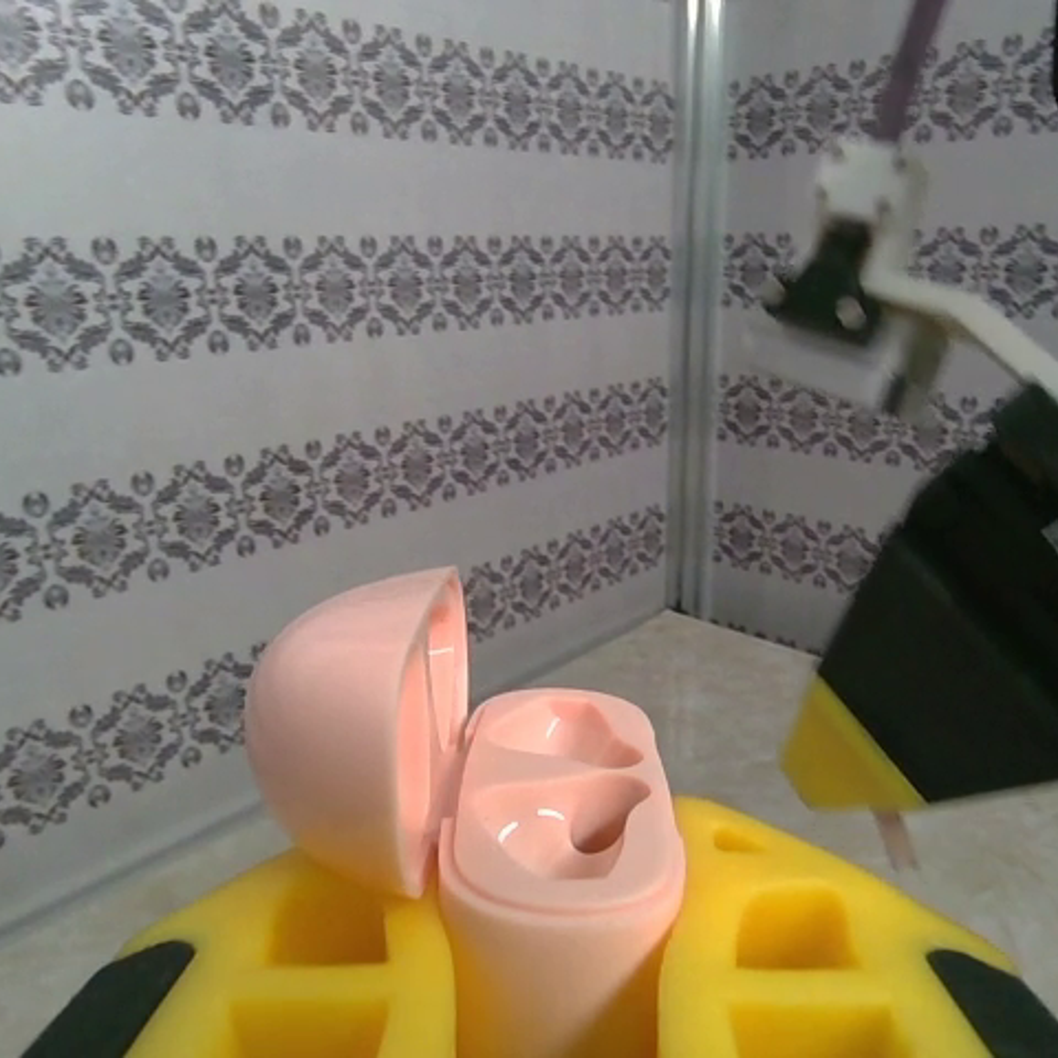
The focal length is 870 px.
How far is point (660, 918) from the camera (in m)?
0.07
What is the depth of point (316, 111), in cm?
55.6
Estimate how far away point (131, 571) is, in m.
0.53
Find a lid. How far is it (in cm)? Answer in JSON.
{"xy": [355, 695], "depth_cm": 6.5}
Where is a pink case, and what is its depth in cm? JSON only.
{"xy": [536, 803], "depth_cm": 7.8}
